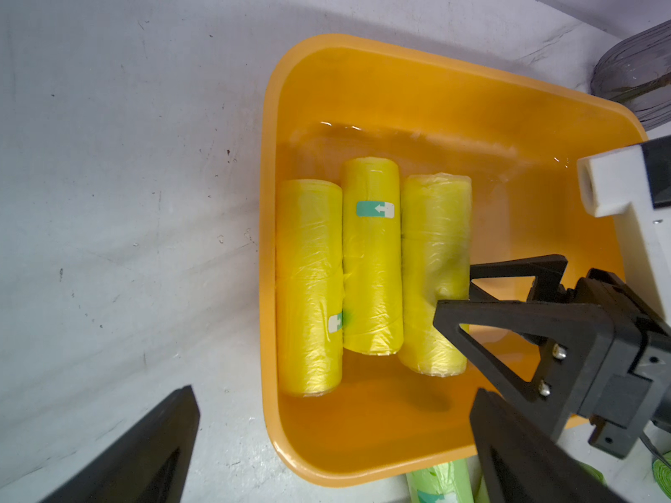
Checking: how far is the end roll seen at <309, 286> from my camera right now, in centimeters?
17.6

Checking: how far is the spot at <66, 104> from my camera right now, in centimeters?
18.9

Checking: how far is the spot at <320, 378> from my camera right now, in centimeters?
17.5

Checking: how far is the spot at <175, 401> from my camera right now, in centimeters?
8.7

